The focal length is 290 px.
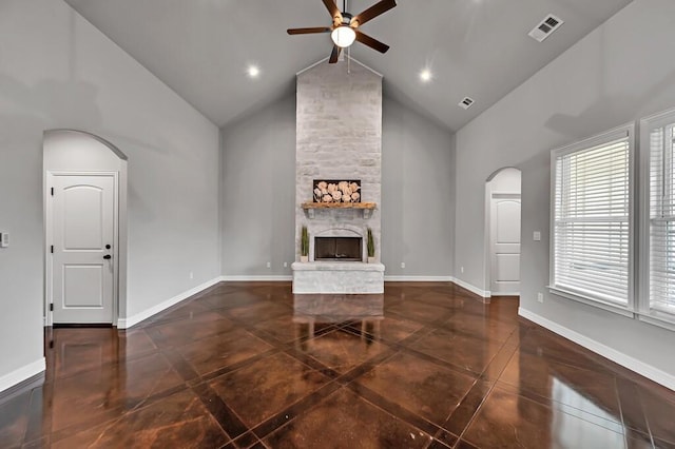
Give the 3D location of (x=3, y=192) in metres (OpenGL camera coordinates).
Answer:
(-2.74, 0.26, -2.34)

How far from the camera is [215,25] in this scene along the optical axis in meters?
3.82

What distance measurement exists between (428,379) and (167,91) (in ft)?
17.1

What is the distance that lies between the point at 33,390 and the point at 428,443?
120 inches

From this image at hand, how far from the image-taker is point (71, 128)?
2938 millimetres

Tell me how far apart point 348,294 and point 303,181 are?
2.47 m

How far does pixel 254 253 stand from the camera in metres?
6.59

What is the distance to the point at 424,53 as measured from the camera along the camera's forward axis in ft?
15.3

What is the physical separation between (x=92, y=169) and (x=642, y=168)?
6158mm

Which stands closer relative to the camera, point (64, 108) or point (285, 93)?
point (64, 108)

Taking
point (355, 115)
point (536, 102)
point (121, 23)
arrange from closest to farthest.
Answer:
point (121, 23), point (536, 102), point (355, 115)

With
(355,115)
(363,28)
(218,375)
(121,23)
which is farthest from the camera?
(355,115)

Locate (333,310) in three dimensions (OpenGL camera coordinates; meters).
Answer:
(-0.06, -1.36, -4.50)

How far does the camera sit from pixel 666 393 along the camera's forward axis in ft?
7.57

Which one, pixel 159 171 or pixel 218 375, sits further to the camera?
pixel 159 171

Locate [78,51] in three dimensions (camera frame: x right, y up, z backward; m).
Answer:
(-2.69, 1.80, -2.96)

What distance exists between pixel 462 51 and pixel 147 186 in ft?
16.2

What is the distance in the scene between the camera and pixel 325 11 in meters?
4.31

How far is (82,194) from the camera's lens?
12.3 ft

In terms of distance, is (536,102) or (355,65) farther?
(355,65)

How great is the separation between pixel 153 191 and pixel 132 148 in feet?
2.18

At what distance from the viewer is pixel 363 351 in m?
3.04

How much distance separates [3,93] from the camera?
2326mm
